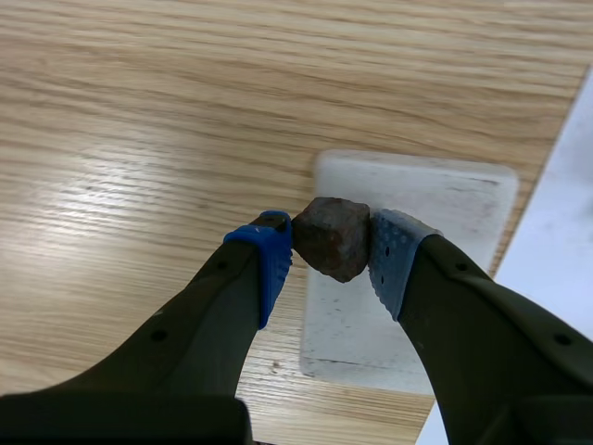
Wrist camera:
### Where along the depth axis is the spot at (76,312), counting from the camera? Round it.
Approx. 17cm

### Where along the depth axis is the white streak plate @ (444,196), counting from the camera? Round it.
Approx. 11cm

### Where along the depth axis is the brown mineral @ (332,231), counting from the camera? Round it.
Approx. 12cm

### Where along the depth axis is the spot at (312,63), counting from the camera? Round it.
Approx. 11cm

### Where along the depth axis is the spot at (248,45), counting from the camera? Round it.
Approx. 11cm

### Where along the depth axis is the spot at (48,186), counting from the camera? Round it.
Approx. 14cm

